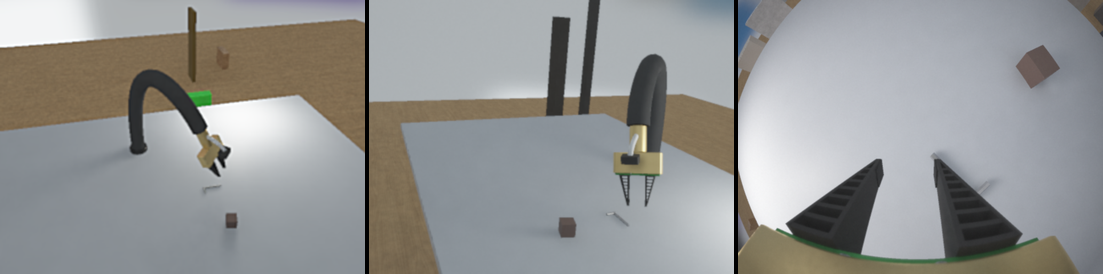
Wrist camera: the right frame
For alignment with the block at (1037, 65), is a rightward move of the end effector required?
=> Yes.
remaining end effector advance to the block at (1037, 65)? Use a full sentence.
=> Along the tool axis, the block at (1037, 65) sits beyond the tool tip by 43 mm.
